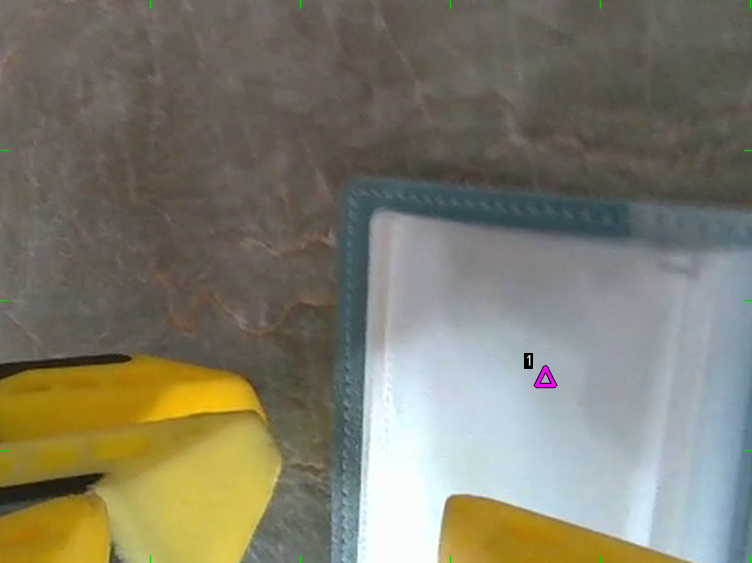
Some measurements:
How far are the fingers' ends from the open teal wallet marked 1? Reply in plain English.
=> It measures 5.2 cm.
